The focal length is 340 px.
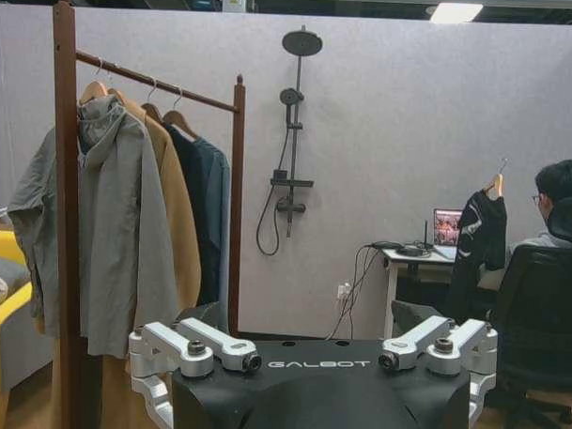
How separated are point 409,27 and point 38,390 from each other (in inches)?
111.73

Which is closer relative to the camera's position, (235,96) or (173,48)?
(235,96)

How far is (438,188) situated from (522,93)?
0.764 meters

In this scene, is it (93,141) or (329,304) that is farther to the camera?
(329,304)

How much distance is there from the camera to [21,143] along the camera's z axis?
2060 mm

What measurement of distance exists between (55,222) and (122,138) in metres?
0.290

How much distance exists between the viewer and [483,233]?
133.3 centimetres

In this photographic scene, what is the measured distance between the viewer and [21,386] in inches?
64.92

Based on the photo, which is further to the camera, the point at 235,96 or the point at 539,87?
the point at 539,87

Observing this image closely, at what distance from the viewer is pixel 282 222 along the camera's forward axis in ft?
7.177

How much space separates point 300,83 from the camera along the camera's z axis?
207.0cm

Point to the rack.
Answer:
(156, 84)

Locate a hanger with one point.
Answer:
(500, 186)

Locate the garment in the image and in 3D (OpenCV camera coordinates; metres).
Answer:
[218,229], at (-0.216, 0.048, 1.085)

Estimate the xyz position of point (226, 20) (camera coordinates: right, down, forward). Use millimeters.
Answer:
(-361, -1186, 2058)

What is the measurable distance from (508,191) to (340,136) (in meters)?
1.084

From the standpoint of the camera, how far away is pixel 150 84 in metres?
1.003

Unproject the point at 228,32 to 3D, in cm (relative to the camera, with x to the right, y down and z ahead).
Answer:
(-35.3, -112.2, 207.9)

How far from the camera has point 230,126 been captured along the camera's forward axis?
2.135m

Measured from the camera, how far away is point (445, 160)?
2137mm
